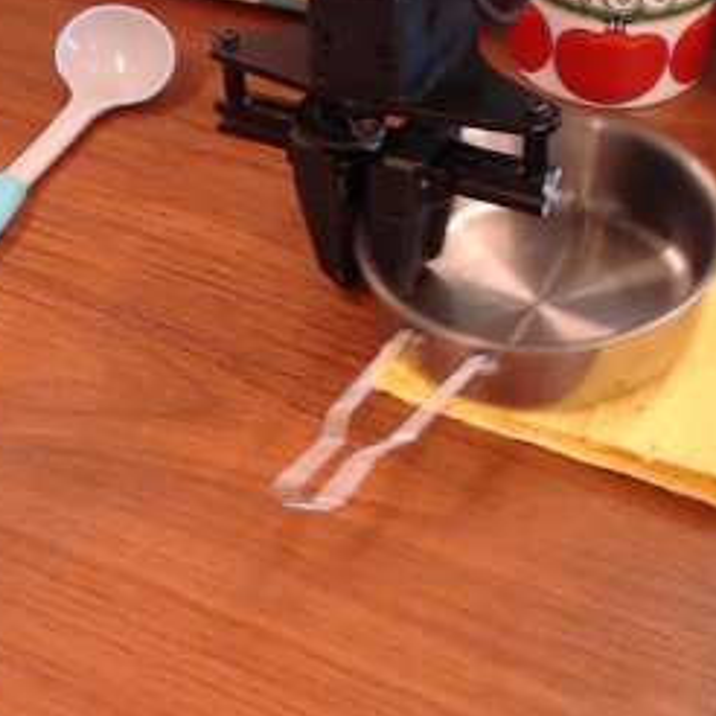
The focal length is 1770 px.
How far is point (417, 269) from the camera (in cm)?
48.5
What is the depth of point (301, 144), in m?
0.475
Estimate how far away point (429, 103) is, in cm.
45.3
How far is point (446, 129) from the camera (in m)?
0.463
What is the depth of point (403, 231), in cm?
47.5
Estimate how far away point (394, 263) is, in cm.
48.5
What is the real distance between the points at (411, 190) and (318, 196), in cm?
3.0
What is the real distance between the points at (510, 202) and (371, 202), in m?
0.056
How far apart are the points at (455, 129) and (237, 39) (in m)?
0.066
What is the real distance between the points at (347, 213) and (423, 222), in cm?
3.1
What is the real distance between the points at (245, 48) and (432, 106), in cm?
5.9
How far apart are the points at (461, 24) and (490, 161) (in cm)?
3.8
